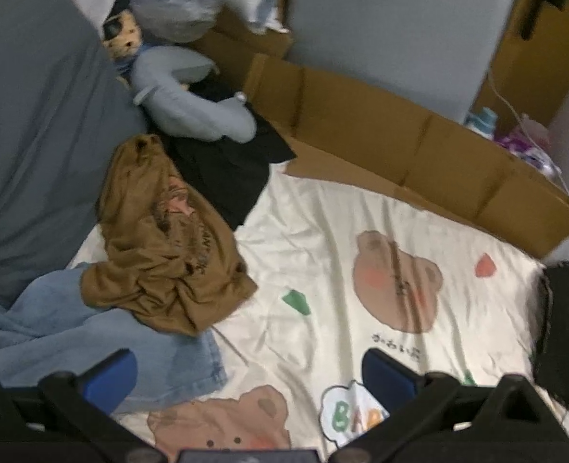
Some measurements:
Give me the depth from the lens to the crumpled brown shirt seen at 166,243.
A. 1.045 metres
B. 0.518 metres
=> B. 0.518 metres
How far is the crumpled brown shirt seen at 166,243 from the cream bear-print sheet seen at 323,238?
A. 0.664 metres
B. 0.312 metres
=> B. 0.312 metres
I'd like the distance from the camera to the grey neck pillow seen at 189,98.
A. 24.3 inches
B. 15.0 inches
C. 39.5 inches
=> A. 24.3 inches
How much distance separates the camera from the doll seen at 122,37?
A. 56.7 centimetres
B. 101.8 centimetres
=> A. 56.7 centimetres
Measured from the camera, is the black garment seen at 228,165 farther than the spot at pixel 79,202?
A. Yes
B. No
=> A. Yes
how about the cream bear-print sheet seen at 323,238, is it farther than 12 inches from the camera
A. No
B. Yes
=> B. Yes
